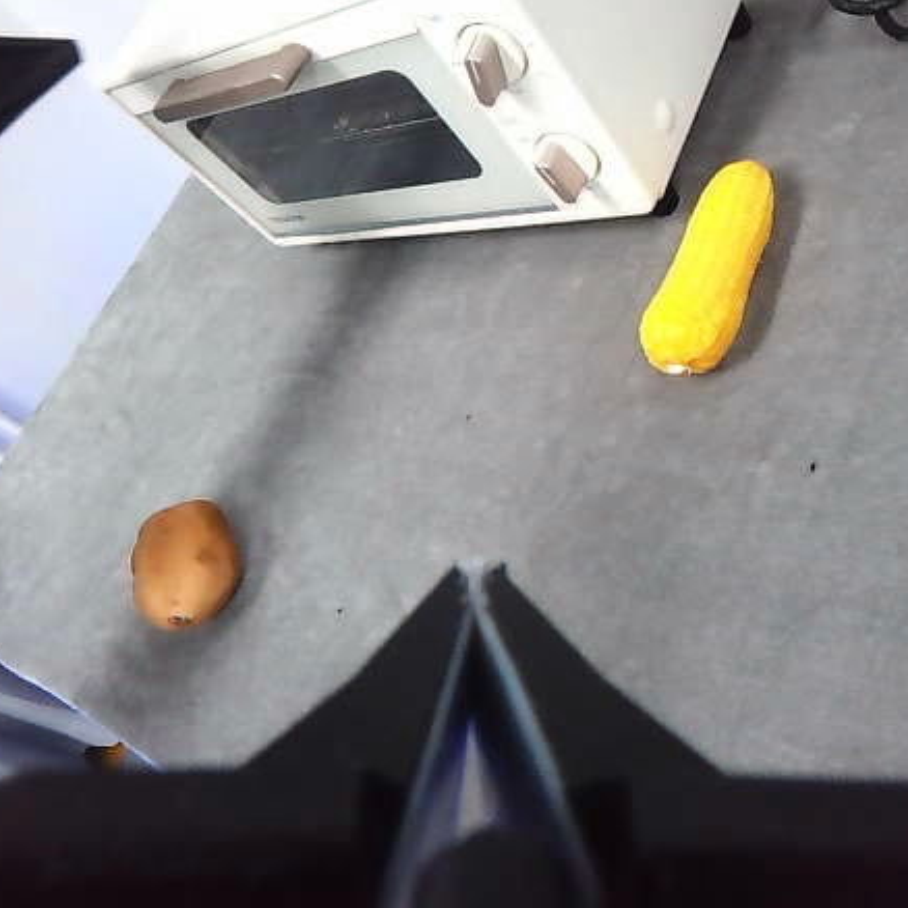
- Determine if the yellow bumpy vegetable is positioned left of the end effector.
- No
